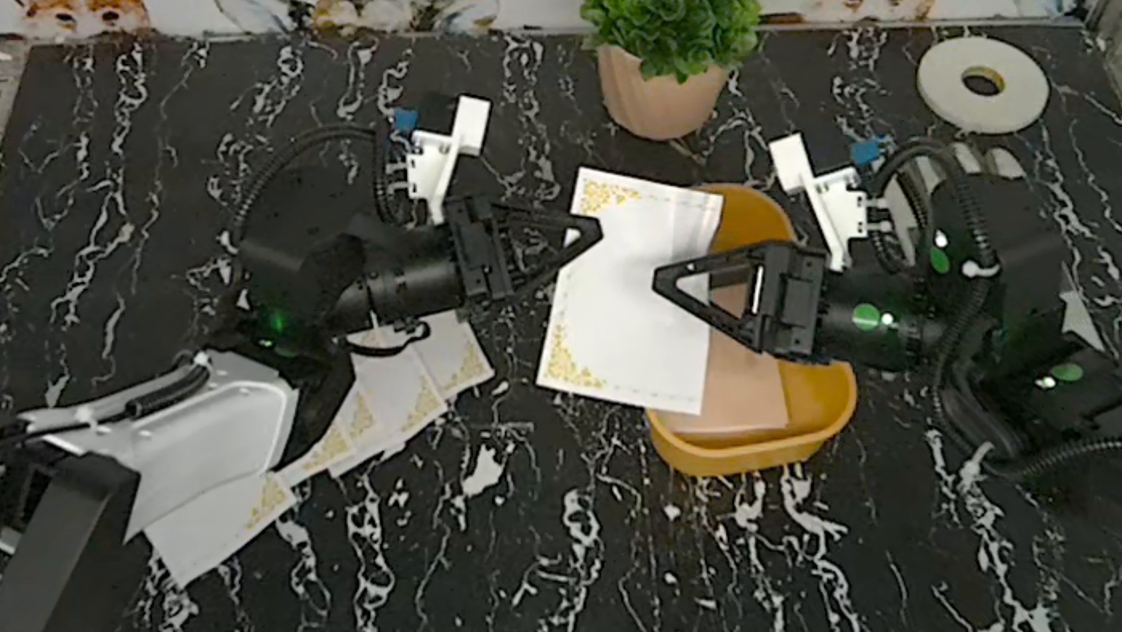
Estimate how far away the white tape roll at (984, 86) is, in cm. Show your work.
True size ≈ 12.9 cm
Endpoints: (917, 86), (1050, 86)
Size in the image = 1050 - 917 = 133 px
Focal length ≈ 1200 px
Depth = focal length * true size / size in the image = 1200 * 12.9 / 133 = 116.4 cm
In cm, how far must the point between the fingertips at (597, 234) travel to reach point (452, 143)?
11.2
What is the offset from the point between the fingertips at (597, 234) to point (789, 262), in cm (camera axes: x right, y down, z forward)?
10.8, 1.0, -7.6
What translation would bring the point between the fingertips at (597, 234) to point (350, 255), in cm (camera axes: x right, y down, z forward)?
-15.1, 0.5, -8.9
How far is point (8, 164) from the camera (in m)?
1.138
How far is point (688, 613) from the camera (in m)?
0.869
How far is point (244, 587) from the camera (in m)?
0.882
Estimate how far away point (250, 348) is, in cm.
69.1
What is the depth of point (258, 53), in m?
1.240
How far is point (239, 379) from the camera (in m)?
0.640
